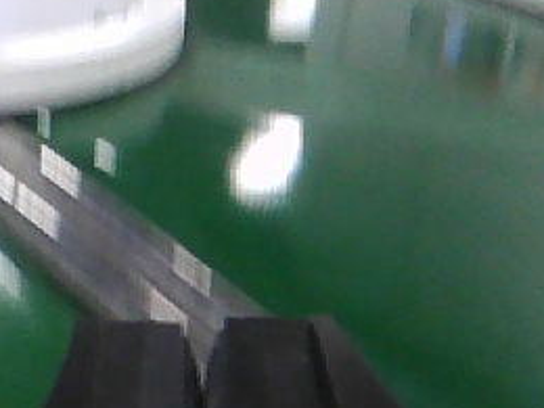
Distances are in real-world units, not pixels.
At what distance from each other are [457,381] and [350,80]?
44.6cm

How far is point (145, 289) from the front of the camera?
513 millimetres

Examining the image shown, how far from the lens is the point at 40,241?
0.54 meters

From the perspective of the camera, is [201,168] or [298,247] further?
[201,168]

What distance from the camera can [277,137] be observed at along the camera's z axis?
745 mm

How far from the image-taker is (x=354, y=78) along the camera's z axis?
0.90 meters

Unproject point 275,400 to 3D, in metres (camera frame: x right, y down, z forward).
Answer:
(0.000, 0.019, 0.103)

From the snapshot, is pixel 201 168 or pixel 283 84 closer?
pixel 201 168

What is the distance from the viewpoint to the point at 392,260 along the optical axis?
58.6 centimetres

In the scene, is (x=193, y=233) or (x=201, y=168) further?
(x=201, y=168)

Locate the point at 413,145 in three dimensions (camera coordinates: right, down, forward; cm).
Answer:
(10.2, -4.3, 76.2)

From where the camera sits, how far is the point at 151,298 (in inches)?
19.86

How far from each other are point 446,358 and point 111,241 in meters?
0.18

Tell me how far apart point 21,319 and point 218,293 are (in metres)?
0.10

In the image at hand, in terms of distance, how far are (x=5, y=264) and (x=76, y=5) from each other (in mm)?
614

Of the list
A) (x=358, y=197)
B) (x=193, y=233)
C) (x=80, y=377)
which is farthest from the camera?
(x=358, y=197)

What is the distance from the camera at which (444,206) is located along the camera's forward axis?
66.5 centimetres

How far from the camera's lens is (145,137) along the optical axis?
0.71 meters

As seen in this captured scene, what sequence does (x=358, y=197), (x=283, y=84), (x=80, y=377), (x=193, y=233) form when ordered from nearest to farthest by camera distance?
(x=80, y=377)
(x=193, y=233)
(x=358, y=197)
(x=283, y=84)

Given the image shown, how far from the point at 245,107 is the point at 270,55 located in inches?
5.96

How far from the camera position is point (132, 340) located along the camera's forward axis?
11.0 cm

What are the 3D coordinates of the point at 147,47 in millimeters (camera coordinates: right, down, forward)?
(-99, -125, 815)

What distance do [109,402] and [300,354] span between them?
0.072 feet
